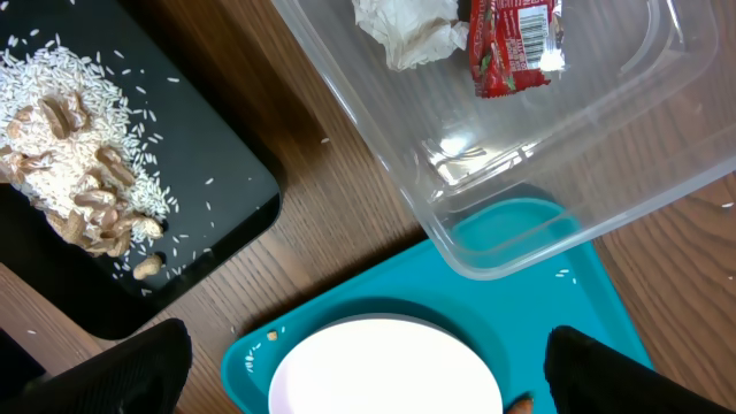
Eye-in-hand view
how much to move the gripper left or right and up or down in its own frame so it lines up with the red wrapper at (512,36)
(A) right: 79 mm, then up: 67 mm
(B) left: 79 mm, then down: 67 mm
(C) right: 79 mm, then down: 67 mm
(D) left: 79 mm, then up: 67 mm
A
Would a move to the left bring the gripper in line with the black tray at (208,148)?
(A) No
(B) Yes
B
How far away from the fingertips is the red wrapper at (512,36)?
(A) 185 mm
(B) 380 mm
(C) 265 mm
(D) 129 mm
A
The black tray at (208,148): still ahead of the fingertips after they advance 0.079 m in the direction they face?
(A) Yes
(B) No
A
